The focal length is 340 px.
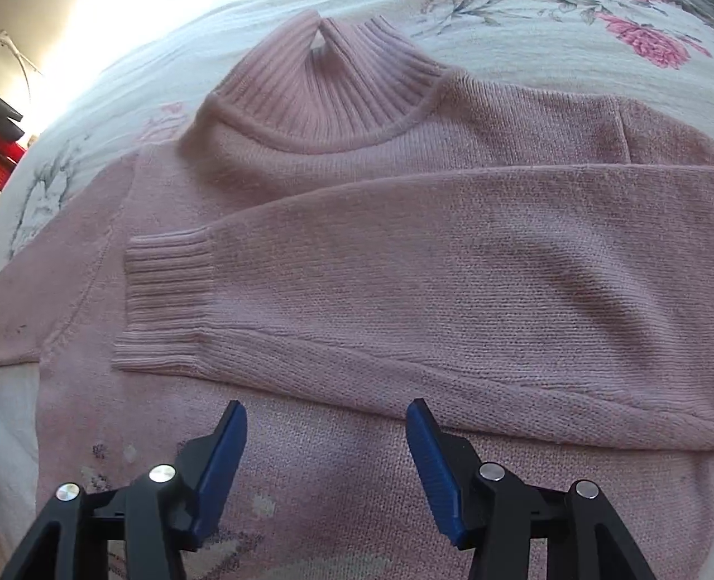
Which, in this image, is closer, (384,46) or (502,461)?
(502,461)

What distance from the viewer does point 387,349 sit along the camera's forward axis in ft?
0.477

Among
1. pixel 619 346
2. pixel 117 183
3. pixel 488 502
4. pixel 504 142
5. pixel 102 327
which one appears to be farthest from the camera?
pixel 117 183

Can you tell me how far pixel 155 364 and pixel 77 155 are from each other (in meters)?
0.304

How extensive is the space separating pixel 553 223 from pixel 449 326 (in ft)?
0.233

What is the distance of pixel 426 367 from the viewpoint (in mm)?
138

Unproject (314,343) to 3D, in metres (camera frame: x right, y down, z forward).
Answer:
(-0.019, 0.024, 0.155)

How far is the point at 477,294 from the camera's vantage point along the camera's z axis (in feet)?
0.467

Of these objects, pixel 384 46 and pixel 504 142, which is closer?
pixel 504 142

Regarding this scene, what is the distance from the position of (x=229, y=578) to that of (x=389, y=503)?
0.318ft

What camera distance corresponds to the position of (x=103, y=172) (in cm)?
22.9

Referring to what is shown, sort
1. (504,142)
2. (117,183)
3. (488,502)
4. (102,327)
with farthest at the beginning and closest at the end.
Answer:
(117,183) > (102,327) > (504,142) > (488,502)

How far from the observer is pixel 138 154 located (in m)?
0.221

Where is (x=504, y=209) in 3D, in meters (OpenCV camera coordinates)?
(0.070, -0.039, 0.148)

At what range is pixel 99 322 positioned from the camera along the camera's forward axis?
0.629 ft

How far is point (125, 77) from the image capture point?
328 mm

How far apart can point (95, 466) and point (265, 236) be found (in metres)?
0.193

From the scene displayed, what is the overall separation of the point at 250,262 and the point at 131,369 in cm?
10.3

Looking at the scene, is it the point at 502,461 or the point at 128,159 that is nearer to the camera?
the point at 502,461

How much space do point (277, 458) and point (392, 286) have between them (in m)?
0.095

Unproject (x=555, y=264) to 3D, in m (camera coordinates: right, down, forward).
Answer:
(0.088, -0.013, 0.134)

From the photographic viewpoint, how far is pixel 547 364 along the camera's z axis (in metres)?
0.123

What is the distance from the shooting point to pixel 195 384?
0.165m
